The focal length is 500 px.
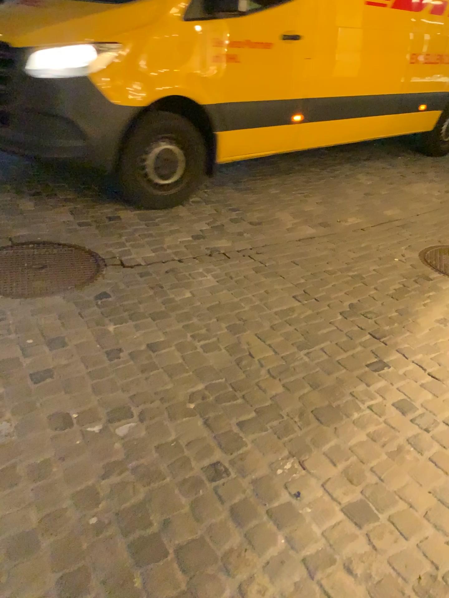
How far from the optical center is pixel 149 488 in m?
1.52

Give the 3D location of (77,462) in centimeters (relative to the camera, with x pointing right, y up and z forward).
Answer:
(-47, -54, 158)

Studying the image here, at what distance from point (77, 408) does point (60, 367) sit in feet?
0.92

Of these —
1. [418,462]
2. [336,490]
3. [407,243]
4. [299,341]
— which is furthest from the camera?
[407,243]

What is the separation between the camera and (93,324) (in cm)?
234

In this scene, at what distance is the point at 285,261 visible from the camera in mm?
3188

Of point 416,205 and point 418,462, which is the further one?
point 416,205

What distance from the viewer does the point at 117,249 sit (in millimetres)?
3154

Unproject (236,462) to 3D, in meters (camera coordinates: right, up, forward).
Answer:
(0.04, -0.56, 1.64)

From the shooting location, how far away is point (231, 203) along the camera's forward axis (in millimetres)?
4082

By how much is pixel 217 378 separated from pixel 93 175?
266 cm

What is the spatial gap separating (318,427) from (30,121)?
2.70 metres

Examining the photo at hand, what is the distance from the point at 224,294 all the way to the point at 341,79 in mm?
2813

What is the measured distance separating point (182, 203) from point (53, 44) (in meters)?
1.40

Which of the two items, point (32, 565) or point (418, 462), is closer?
point (32, 565)

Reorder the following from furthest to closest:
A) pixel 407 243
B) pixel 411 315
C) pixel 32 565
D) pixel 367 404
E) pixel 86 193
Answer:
1. pixel 86 193
2. pixel 407 243
3. pixel 411 315
4. pixel 367 404
5. pixel 32 565

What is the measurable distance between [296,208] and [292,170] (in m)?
0.99

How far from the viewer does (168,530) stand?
4.57 feet

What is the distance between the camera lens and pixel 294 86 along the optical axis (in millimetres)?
4117

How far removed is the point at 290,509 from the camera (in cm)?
149

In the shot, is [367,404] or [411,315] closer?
[367,404]

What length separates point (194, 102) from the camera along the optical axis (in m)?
3.54

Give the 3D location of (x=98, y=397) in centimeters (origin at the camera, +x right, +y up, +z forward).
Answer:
(-47, -40, 188)
